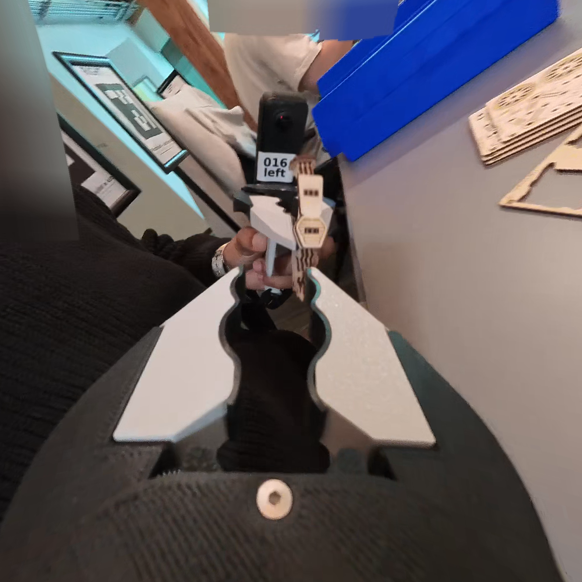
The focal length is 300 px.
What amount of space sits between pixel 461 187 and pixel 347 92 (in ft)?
0.74

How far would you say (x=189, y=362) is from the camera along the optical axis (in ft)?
0.26

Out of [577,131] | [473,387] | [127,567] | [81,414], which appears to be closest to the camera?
[127,567]

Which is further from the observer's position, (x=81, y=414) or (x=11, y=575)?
(x=81, y=414)

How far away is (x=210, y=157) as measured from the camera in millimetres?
1052

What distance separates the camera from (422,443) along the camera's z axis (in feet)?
0.21

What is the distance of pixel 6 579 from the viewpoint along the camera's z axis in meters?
0.04

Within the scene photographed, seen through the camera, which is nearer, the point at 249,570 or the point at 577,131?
the point at 249,570

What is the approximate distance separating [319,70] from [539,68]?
2.372 feet

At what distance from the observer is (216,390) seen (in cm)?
7.2

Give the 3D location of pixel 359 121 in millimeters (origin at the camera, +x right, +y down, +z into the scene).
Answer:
(96, -241, 432)

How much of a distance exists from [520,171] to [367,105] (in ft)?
0.81

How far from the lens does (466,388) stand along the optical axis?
0.549 feet

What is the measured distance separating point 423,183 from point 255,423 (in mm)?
284

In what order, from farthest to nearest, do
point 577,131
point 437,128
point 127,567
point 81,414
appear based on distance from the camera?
point 437,128 > point 577,131 > point 81,414 > point 127,567

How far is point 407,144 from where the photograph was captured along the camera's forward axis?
0.40 metres

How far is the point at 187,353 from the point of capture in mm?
82

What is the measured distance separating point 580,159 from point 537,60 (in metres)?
0.20

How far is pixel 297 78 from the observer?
851mm

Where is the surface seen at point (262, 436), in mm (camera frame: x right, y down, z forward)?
(-22, 105, 211)

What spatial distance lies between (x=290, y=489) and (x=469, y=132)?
38.6 centimetres

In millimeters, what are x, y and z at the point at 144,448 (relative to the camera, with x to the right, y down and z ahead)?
(-31, 33, 59)
